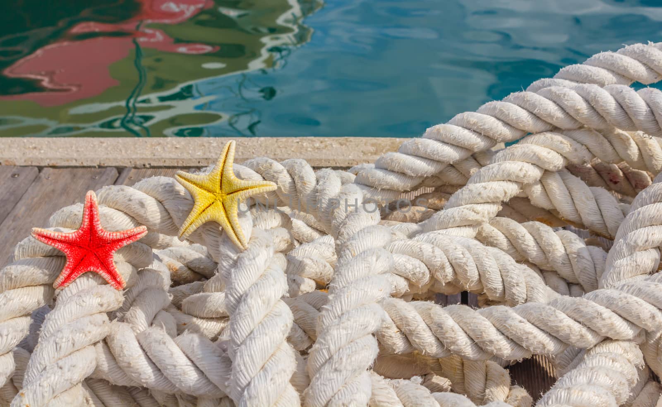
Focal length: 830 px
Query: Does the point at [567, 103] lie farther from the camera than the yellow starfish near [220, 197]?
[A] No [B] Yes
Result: [B]
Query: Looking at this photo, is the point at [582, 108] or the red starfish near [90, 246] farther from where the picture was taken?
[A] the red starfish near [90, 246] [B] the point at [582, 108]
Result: [B]
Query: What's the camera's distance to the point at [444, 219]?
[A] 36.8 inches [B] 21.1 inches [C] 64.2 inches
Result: [A]
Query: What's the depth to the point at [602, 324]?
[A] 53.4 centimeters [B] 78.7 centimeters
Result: [B]
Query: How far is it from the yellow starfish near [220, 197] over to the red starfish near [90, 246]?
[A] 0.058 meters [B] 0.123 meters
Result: [B]
